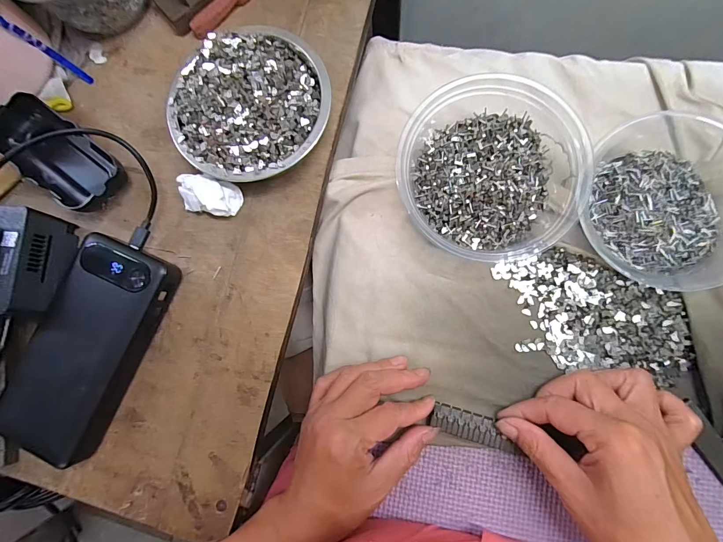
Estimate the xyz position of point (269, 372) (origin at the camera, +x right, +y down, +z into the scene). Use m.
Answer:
(-0.067, 0.075, 0.259)

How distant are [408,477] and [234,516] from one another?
0.418ft

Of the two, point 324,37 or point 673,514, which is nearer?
point 673,514

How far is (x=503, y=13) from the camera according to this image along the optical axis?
0.475 metres

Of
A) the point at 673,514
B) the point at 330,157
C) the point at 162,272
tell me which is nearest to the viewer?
the point at 673,514

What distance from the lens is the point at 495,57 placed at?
0.320m

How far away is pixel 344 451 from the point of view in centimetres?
21.9

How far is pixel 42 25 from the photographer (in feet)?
0.993

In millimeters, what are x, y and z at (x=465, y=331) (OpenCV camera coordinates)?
(81, 48, 276)

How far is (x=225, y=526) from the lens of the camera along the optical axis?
0.809ft

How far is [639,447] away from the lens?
19.3 cm

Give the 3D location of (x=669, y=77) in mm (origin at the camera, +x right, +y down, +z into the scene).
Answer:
(262, -165, 301)

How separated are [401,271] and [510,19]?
0.431m

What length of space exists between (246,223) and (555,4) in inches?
19.11

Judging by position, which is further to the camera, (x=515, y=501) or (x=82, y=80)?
(x=82, y=80)

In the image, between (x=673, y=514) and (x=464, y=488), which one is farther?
(x=464, y=488)

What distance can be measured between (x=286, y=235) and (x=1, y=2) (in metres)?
0.263

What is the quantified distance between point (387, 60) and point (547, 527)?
403 mm

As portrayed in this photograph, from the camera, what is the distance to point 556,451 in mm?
223

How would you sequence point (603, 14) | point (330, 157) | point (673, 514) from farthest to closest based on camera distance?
point (603, 14) > point (330, 157) > point (673, 514)

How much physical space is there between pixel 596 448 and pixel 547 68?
30.3 cm

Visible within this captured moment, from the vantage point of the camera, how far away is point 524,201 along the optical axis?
0.268 m

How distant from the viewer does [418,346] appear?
278 millimetres
